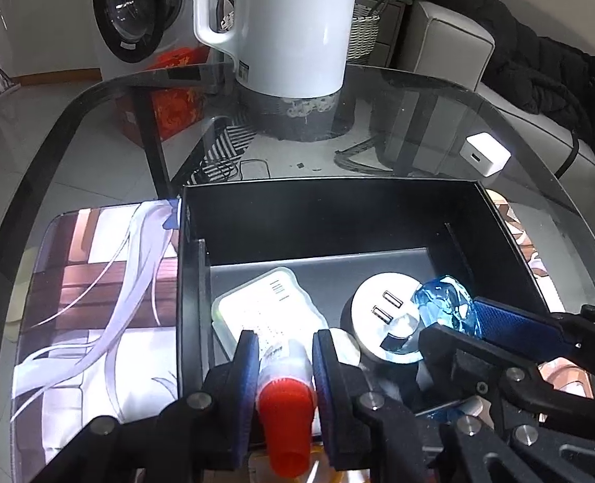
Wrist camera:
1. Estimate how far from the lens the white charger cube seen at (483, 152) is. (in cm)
Roughly 30.5 cm
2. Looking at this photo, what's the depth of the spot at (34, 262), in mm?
Roughly 187 mm
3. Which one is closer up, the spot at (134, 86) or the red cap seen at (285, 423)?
The red cap seen at (285, 423)
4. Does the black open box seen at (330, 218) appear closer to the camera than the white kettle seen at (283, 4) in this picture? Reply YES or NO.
YES
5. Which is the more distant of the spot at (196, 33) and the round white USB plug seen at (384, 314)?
The spot at (196, 33)
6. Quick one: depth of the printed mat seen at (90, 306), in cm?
Roughly 17.5 cm
